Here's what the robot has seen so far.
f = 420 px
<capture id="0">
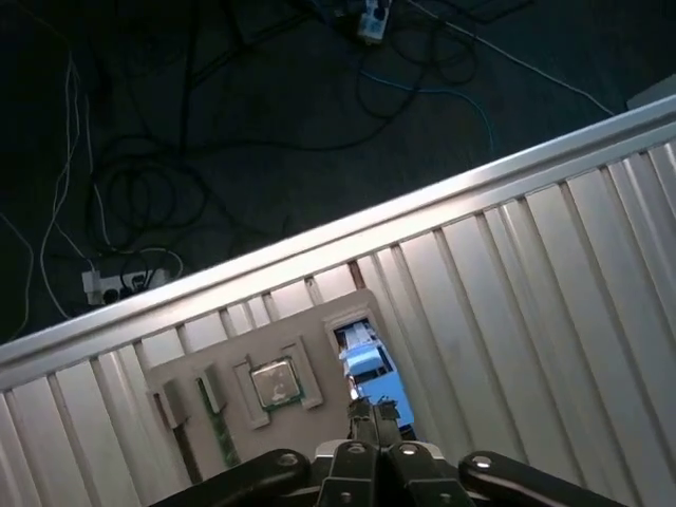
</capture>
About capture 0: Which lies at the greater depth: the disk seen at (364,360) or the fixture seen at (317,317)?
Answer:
the fixture
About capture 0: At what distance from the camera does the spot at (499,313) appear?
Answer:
about 36.1 cm
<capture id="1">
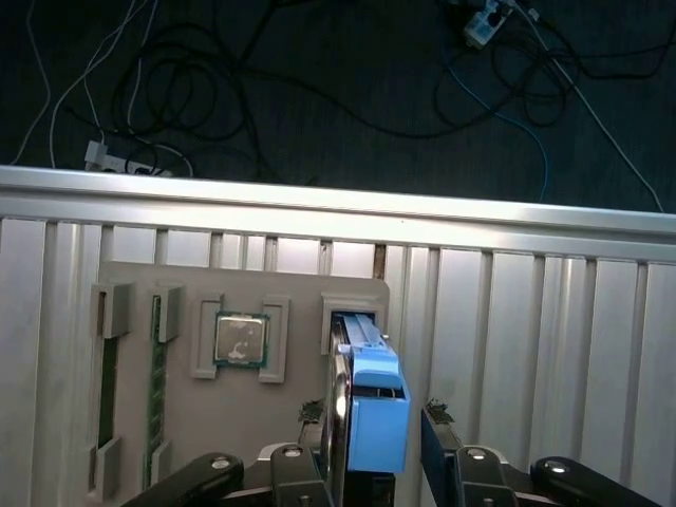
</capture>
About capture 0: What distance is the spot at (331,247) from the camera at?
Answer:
about 36.3 cm
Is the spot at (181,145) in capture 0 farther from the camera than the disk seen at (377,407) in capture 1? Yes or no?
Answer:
yes
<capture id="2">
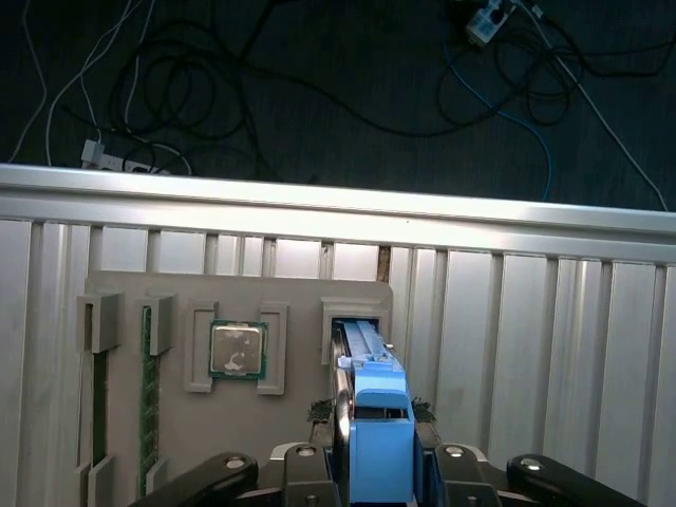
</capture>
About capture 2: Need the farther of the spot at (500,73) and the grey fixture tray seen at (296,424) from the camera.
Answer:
the spot at (500,73)
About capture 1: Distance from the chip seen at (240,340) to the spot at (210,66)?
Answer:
about 104.8 cm
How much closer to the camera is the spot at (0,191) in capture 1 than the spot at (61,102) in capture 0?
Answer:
88.1 cm
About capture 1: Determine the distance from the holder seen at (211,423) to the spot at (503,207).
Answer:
about 26.2 cm
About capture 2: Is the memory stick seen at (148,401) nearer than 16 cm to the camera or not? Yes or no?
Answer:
no
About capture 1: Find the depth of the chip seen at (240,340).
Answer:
about 28.4 cm
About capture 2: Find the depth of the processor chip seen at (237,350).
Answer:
about 26.7 cm
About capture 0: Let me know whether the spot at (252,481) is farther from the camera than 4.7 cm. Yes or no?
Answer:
yes
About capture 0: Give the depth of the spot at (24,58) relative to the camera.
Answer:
about 118.4 cm
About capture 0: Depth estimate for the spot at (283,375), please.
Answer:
about 33.8 cm
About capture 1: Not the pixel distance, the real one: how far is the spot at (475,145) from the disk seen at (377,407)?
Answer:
about 110.7 cm
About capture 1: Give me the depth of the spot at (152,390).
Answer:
about 27.4 cm
